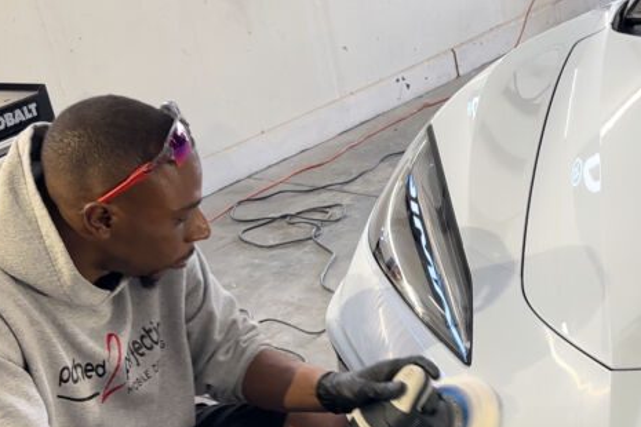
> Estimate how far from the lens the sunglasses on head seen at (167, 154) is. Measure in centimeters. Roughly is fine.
180 cm.
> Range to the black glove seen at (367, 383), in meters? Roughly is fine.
1.89 m.
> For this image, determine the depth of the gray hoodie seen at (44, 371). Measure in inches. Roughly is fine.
73 in.
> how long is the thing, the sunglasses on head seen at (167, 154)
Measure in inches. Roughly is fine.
6 in.
